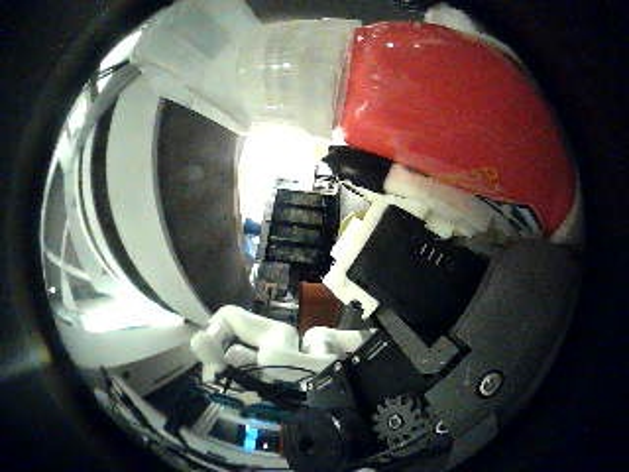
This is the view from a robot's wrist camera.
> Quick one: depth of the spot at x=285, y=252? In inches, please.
The camera is 153.7 inches from the spot at x=285, y=252.
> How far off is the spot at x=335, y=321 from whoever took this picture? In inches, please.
Depth: 105.8 inches.
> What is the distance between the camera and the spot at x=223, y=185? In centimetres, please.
Looks like 213.5 centimetres.
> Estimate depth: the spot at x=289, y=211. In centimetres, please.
About 395.0 centimetres.
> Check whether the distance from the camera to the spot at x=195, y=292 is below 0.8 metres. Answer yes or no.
no
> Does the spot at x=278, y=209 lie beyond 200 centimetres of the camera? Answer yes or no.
yes
